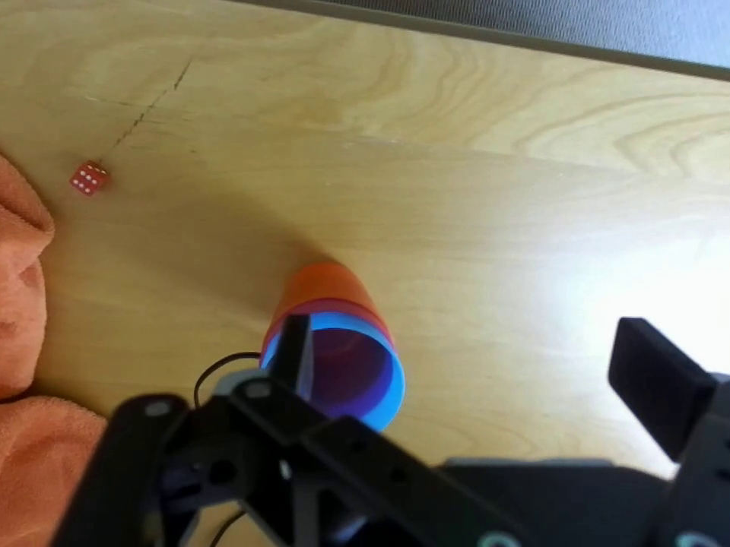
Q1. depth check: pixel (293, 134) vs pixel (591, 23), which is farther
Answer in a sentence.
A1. Of pixel (293, 134) and pixel (591, 23), the one farther from the camera is pixel (591, 23).

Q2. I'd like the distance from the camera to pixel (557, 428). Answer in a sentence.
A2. The depth of pixel (557, 428) is 0.463 metres.

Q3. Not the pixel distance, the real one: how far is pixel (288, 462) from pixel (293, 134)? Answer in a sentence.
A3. Pixel (293, 134) lies at a distance from pixel (288, 462) of about 0.290 metres.

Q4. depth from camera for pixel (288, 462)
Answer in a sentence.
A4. The camera's distance to pixel (288, 462) comes out to 0.096 metres.

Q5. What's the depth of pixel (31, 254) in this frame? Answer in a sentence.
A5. The distance between the lens and pixel (31, 254) is 0.344 metres.

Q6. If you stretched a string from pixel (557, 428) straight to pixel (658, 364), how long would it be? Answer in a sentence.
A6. Between pixel (557, 428) and pixel (658, 364), the distance is 0.354 metres.

